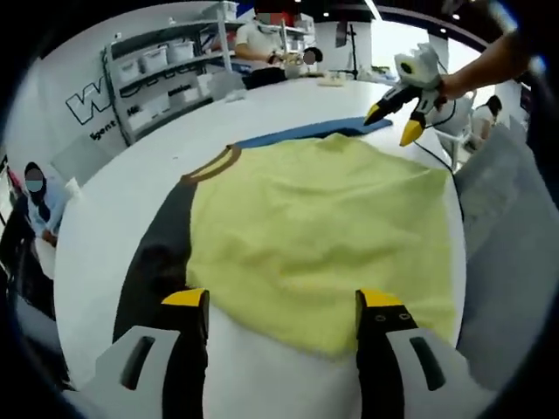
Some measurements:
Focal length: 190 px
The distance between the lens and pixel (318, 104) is 60.9 centimetres.
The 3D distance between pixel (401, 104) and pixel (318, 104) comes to 41.3 centimetres.
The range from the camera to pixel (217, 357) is 11.1 centimetres.
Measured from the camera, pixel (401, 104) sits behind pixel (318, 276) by 9.8 centimetres.
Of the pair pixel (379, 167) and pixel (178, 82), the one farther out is pixel (178, 82).
